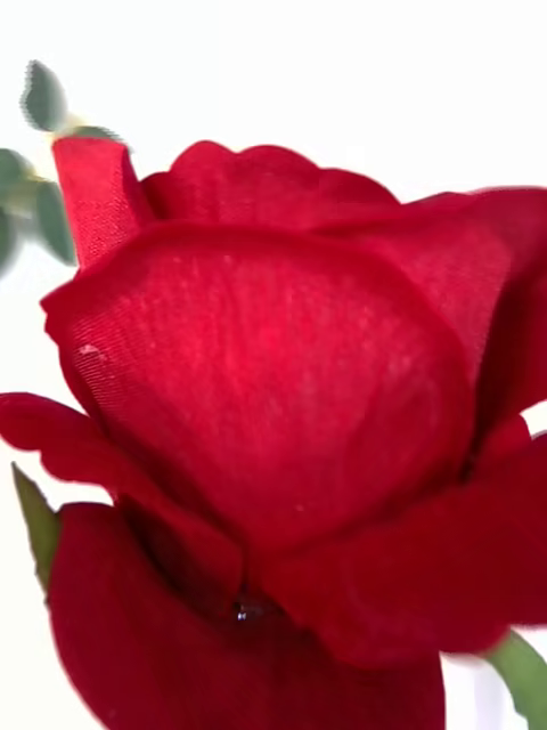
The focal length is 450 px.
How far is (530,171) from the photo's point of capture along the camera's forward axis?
0.265 metres

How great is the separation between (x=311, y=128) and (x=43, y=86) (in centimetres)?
16.9

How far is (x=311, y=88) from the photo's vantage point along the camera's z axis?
0.266 m

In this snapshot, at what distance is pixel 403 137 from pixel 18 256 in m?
0.257

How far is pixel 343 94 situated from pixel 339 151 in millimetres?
33

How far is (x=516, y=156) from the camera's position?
10.43 inches

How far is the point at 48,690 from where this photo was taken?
1.081 ft

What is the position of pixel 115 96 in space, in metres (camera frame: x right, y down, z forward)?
(-0.094, -0.167, 0.274)

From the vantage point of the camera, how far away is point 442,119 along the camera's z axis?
0.871ft

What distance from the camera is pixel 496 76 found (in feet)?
0.852

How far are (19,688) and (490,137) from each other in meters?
0.498

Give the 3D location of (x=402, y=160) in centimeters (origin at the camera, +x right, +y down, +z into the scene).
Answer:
(8.2, -12.4, 26.8)

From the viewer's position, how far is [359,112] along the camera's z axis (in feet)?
0.873

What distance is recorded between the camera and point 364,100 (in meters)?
0.265
